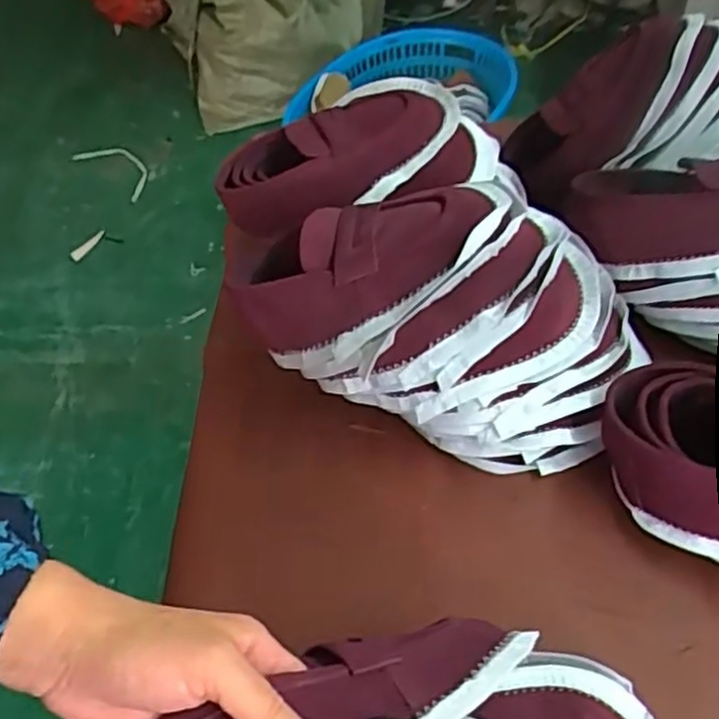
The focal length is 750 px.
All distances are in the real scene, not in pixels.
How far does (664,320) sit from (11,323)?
168.1 centimetres

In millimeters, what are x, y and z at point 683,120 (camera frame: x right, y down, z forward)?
(306, -226, 704)

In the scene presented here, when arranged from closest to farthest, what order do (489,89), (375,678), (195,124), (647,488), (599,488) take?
(375,678) < (647,488) < (599,488) < (489,89) < (195,124)

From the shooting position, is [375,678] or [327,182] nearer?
[375,678]

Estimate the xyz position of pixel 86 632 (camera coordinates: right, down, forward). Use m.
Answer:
(-0.120, 0.120, 0.328)

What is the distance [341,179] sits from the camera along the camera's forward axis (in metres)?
0.677

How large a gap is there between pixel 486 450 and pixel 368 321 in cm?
15.1

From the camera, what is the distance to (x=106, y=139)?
2.341 meters

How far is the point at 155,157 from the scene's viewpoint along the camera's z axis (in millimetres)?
2277

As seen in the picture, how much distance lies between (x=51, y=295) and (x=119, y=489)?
624 millimetres

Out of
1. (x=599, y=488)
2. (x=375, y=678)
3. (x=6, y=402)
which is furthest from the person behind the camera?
(x=6, y=402)

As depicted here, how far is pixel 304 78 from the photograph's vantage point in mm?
2126

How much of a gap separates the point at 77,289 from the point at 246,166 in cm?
130.5

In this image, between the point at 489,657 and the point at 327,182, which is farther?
the point at 327,182

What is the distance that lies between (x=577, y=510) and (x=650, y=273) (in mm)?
213

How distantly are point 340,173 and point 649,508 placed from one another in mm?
383

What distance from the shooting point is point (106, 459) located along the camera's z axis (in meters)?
1.603

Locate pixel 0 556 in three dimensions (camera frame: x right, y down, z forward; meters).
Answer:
(-0.159, 0.087, 0.330)

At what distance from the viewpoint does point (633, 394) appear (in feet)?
1.908

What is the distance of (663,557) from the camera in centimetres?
56.6

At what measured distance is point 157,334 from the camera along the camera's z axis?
71.68 inches

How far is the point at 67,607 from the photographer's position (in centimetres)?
33.3

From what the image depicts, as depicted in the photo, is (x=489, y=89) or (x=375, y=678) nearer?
(x=375, y=678)
